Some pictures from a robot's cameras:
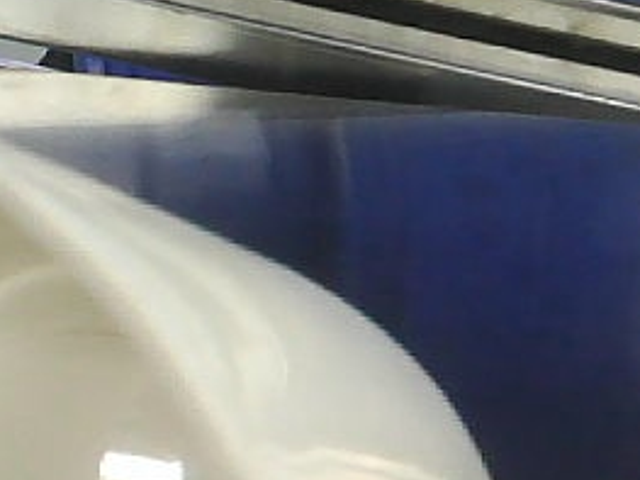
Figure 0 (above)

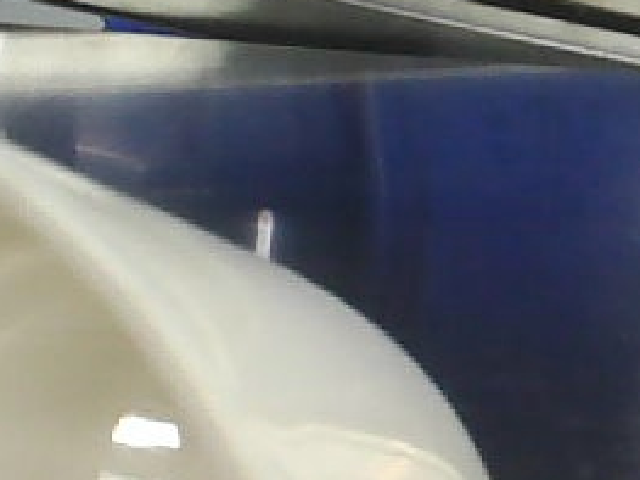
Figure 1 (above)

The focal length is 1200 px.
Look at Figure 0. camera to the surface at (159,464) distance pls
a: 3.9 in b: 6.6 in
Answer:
b: 6.6 in
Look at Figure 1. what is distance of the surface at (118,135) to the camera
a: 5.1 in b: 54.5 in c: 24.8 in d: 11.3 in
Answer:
c: 24.8 in
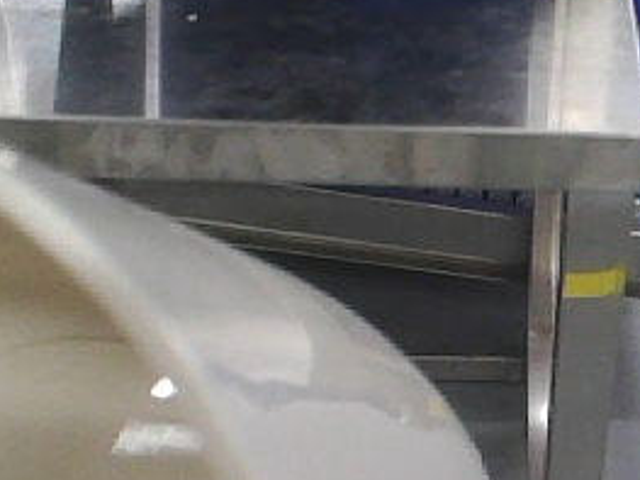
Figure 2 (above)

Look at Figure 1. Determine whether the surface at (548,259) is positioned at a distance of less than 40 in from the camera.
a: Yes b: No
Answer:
a: Yes
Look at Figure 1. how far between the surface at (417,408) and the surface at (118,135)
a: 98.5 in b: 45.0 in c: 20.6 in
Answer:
c: 20.6 in
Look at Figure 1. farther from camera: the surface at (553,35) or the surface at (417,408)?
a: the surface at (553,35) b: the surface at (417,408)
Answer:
a: the surface at (553,35)
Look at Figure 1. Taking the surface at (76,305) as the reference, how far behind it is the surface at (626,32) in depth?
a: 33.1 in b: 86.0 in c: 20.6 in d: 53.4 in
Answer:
c: 20.6 in
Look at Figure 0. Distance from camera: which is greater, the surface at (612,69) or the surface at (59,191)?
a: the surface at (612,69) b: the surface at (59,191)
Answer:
a: the surface at (612,69)
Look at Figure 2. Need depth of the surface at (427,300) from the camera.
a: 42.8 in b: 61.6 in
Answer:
b: 61.6 in
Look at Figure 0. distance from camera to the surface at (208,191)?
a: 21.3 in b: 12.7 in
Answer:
a: 21.3 in
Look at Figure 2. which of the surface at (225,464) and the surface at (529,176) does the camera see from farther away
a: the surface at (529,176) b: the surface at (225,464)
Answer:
a: the surface at (529,176)
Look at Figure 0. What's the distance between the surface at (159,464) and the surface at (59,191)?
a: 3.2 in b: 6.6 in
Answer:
a: 3.2 in
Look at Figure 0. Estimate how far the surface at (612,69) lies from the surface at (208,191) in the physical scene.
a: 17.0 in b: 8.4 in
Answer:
b: 8.4 in
